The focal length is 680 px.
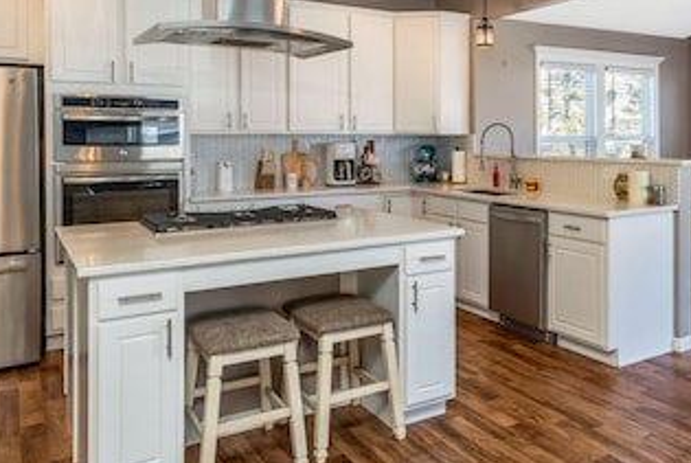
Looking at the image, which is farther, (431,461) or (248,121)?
(248,121)

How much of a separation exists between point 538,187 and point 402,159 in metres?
1.48

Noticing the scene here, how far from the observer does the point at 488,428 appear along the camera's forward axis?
123 inches

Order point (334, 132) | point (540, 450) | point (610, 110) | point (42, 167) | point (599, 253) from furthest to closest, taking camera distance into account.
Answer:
point (610, 110)
point (334, 132)
point (42, 167)
point (599, 253)
point (540, 450)

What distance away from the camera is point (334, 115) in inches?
214

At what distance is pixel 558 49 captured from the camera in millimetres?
6315

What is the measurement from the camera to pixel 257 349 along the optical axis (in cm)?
278

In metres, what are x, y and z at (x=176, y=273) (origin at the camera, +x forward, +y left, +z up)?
(2.67, 0.58, -0.14)

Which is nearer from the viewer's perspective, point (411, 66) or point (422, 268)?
point (422, 268)

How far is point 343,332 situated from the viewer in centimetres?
294

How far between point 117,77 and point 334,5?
1765mm

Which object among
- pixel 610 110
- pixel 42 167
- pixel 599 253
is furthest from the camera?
pixel 610 110

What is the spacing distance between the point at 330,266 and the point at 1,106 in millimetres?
2342

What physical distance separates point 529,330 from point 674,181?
1315 mm

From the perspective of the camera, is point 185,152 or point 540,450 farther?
point 185,152

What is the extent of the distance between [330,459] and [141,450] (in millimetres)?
721

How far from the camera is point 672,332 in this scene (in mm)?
3942

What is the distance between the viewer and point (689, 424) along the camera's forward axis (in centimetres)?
299

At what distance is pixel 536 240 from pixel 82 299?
2508mm

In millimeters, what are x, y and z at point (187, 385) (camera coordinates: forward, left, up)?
(3159, 628, -625)

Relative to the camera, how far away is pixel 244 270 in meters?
2.79

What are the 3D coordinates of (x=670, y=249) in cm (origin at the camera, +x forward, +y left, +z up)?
(385, -194, -12)

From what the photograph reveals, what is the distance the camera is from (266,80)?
5200mm
